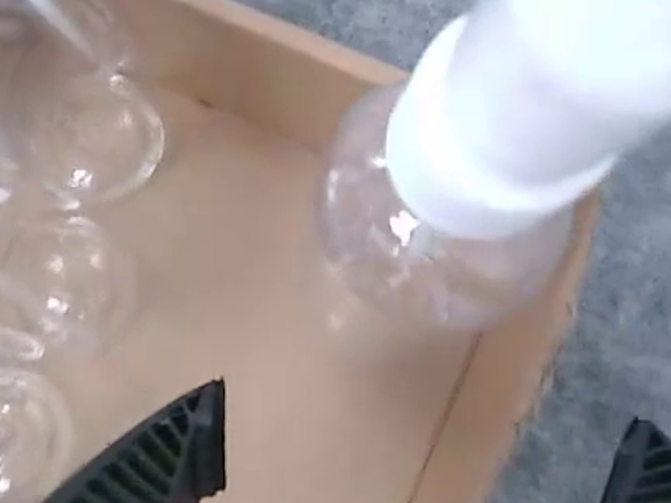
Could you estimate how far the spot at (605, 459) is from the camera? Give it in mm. Roughly 196mm.
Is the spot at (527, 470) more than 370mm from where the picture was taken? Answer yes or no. No.
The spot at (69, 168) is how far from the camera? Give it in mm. The camera is 209mm from the spot at (69, 168).
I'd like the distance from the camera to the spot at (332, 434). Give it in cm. I'd estimate 18.9cm.
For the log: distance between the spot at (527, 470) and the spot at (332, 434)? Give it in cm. ~5.5cm
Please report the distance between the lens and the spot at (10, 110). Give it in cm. The depth is 21.0cm.
